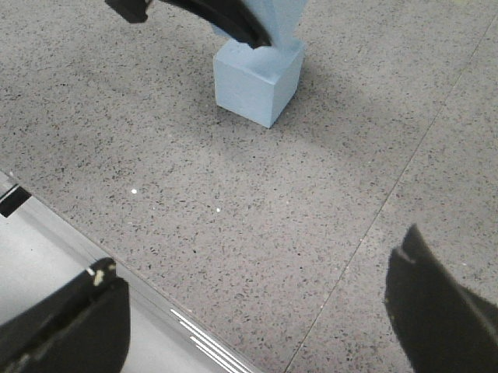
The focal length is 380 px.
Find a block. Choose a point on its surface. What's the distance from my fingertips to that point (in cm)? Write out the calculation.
Where the fingertips would meet: pixel (256, 282), depth ≈ 11.7 cm
Block: pixel (257, 81), depth ≈ 32.0 cm
Ahead = object depth − fingertip depth = 32.0 − 11.7 = 20.3 cm
Right of the fingertips ≈ 0.6 cm
Down from the fingertips ≈ -11.2 cm
Distance = √(ahead² + right² + down²) = √(20.3² + 0.6² + (-11.2)²) = 23.2 cm
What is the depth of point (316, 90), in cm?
38.8
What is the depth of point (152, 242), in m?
0.302
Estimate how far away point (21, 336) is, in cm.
7.4
